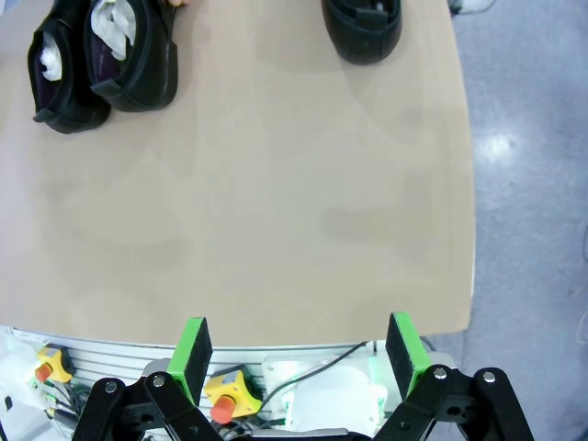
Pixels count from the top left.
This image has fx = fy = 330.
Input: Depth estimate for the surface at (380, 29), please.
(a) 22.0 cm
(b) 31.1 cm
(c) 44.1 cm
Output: (a)
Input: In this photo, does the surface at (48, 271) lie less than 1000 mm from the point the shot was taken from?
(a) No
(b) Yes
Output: (b)
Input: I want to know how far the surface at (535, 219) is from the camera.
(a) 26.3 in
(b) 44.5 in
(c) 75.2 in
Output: (b)
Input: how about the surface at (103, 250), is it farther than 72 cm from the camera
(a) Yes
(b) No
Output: (b)
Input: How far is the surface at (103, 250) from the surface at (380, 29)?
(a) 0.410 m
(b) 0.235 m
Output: (a)
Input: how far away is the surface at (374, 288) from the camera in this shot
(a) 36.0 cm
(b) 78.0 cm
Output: (a)
